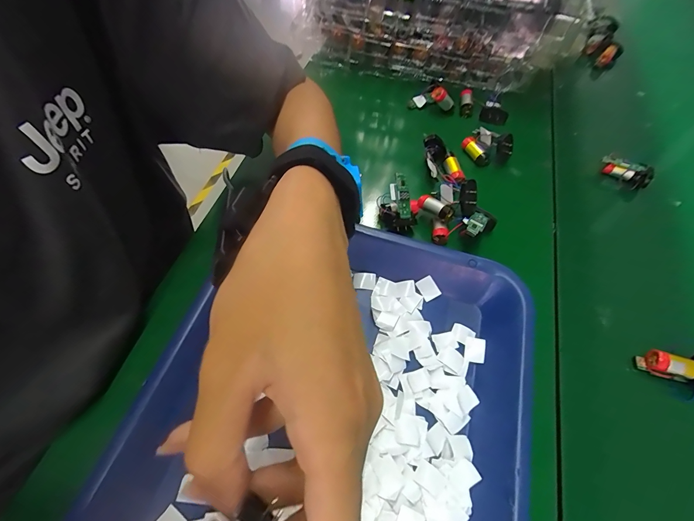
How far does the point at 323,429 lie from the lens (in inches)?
4.09

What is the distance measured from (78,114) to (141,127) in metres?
0.039

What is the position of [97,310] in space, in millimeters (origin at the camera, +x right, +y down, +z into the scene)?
(-170, 34, 231)

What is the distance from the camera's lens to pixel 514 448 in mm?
216

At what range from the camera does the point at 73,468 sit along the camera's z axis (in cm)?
23.3

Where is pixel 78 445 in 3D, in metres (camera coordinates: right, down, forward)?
(-0.190, 0.131, 0.240)

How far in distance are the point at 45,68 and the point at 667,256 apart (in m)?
0.592

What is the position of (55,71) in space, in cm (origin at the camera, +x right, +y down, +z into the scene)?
(-15.4, -10.0, 18.0)

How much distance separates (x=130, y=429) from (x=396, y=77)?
492 millimetres

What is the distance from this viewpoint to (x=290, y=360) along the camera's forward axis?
113 mm

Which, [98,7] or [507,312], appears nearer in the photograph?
[98,7]

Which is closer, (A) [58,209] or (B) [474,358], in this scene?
(A) [58,209]

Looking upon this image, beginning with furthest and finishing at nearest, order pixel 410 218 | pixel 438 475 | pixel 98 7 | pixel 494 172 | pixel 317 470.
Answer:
pixel 494 172 → pixel 410 218 → pixel 438 475 → pixel 98 7 → pixel 317 470

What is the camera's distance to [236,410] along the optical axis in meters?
0.123

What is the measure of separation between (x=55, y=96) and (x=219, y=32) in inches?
3.99

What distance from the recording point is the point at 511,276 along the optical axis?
280 millimetres

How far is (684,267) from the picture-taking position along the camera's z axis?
394 mm

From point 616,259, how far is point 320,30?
1.651ft

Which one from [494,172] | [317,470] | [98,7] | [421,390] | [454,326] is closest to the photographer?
[317,470]

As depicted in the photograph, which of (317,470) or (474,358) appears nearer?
(317,470)

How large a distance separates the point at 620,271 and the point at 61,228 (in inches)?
22.79

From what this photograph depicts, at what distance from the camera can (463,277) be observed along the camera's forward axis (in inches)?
11.58

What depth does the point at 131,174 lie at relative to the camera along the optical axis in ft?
0.809
